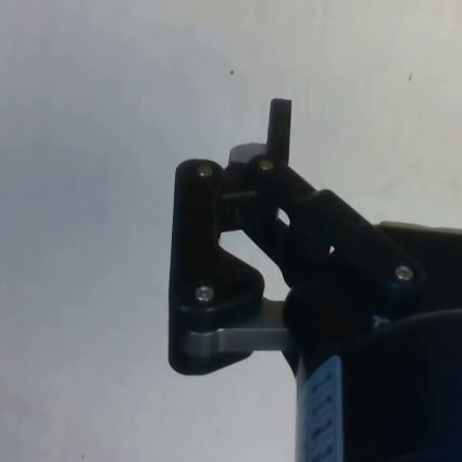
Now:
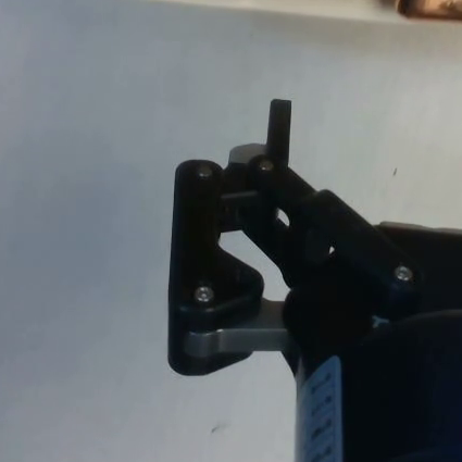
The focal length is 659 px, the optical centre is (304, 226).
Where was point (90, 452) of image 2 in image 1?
[113, 350]
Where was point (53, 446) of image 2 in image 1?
[78, 343]
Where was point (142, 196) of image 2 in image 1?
[163, 99]
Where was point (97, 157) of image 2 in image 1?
[119, 58]
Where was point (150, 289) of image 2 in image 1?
[170, 193]
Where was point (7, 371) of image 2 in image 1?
[33, 270]
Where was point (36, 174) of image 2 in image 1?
[60, 75]
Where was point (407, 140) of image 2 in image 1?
[423, 45]
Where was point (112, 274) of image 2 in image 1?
[134, 177]
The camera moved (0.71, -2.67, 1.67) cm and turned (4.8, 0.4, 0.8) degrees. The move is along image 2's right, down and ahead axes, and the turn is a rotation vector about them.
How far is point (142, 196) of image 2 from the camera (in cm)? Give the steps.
Same point in image 1: (163, 99)
Lens distortion: small
Corrected for the turn = (163, 99) rotated by (-4.8, -0.4, -0.8) degrees = (159, 157)
Shift in y = 157 − 196 = -39 px
Pixels from centre = 157 − 226 = -69 px
Depth = (focal length × move down − pixels from centre × move ahead) ÷ shift = (659 × (-2.67) − (-69) × 1.67) ÷ (-39) = (-1759.53 − (-115.23)) ÷ (-39) = -1644.3 ÷ (-39) = 42.2 cm
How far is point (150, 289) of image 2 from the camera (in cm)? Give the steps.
Same point in image 1: (170, 193)
Lens distortion: small
Corrected for the turn = (170, 193) rotated by (-4.8, -0.4, -0.8) degrees = (165, 250)
Shift in y = 250 − 289 = -39 px
Pixels from centre = 250 − 226 = 24 px
Depth = (focal length × move down − pixels from centre × move ahead) ÷ shift = (659 × (-2.67) − 24 × 1.67) ÷ (-39) = (-1759.53 − 40.08) ÷ (-39) = -1799.61 ÷ (-39) = 46.1 cm
